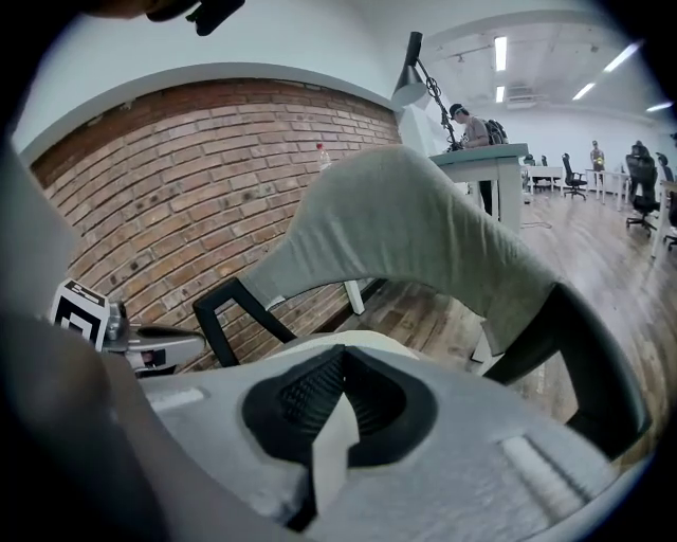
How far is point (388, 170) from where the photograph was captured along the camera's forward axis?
0.247 meters

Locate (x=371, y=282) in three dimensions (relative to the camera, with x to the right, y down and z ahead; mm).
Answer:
(216, 113, 1132)

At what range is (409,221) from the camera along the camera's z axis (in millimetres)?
248

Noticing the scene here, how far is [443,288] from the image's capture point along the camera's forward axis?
228 millimetres

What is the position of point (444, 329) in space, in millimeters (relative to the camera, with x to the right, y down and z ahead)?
(523, 322, 698)

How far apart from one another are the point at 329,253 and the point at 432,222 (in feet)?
0.716

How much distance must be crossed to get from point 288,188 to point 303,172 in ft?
0.404

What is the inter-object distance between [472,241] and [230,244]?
700mm

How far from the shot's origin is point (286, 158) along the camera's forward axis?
632 mm

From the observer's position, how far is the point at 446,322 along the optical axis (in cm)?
73.2

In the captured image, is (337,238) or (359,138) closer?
(337,238)

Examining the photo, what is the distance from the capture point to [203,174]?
1.412 feet

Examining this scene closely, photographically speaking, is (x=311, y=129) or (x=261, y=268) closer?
(x=261, y=268)

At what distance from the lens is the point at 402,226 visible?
26.1 cm

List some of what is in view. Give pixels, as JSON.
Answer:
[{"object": "cushion", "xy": [316, 344]}]

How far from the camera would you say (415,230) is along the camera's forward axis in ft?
0.804

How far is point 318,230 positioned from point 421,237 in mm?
211

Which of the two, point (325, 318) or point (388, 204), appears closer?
point (388, 204)
